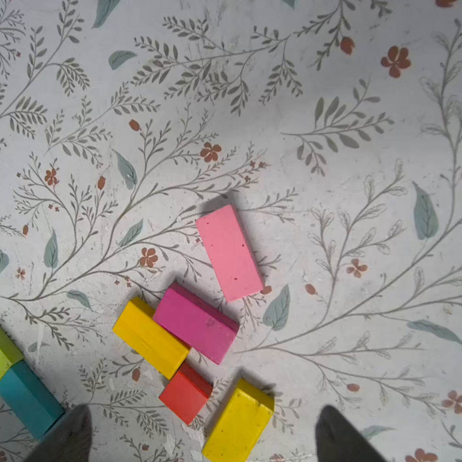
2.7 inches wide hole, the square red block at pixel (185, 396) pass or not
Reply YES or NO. YES.
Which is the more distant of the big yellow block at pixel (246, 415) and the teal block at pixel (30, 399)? The teal block.
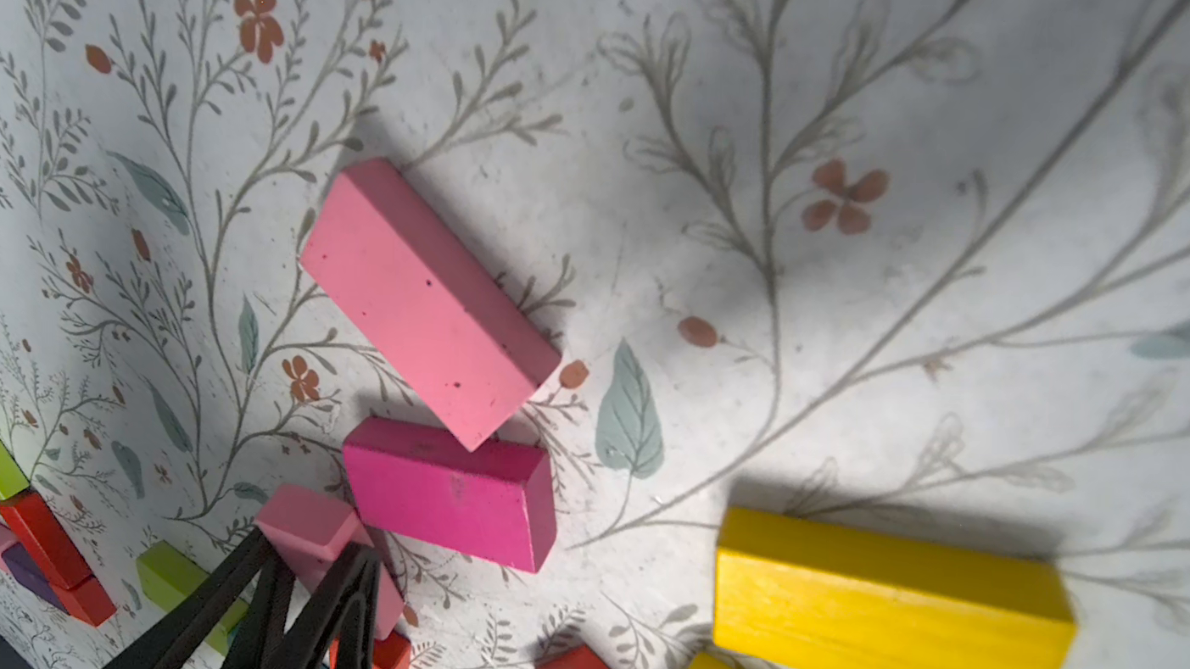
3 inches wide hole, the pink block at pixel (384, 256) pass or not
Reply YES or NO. YES.
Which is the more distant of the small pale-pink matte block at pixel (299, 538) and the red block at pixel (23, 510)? The red block.
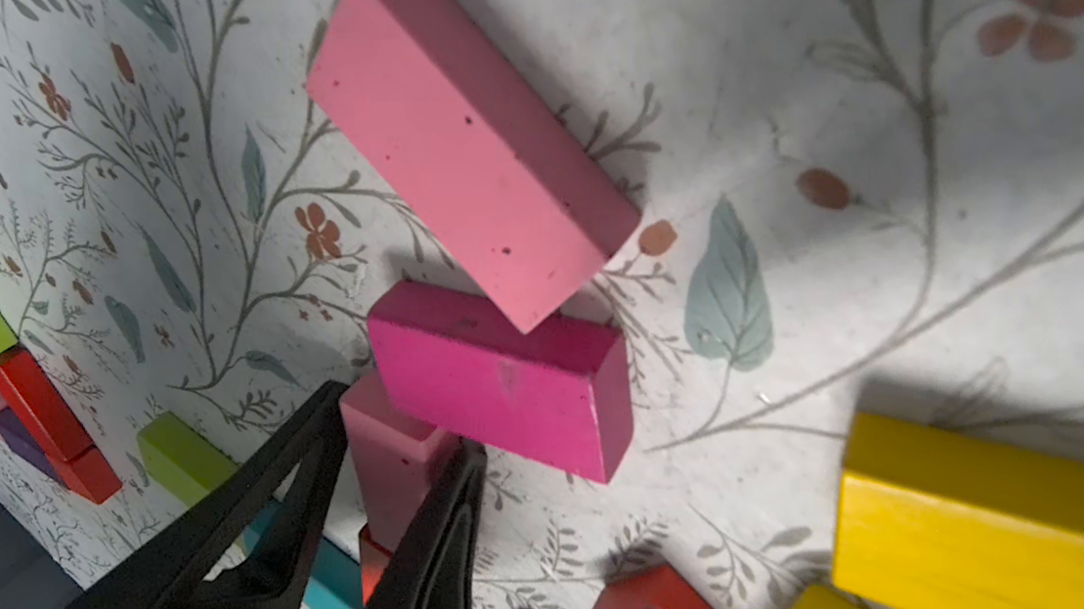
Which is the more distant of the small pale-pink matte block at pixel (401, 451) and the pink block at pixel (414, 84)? The small pale-pink matte block.
